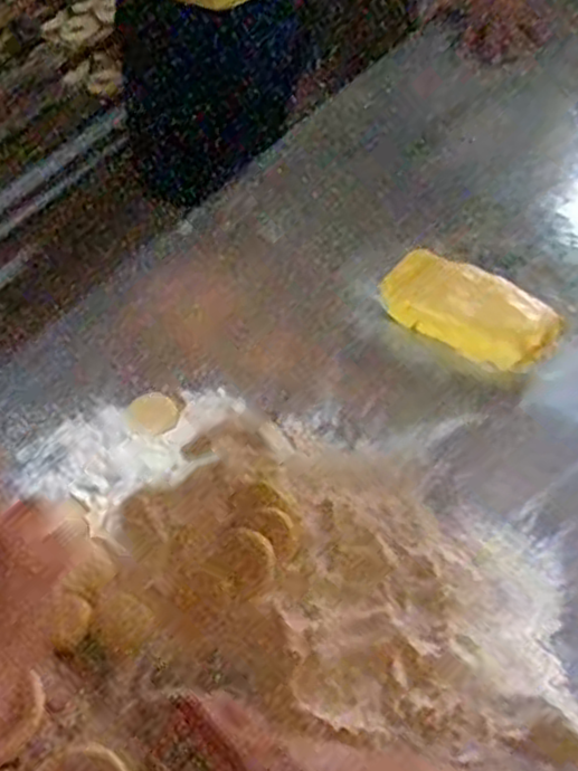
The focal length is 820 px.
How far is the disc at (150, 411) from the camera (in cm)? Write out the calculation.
Opposite edges: (126, 413), (180, 413)
True span ≈ 4.7 cm
Apparent span = 180 - 126 = 54 px
Depth = focal length * true span / apparent span = 820 * 4.7 / 54 = 71.4 cm
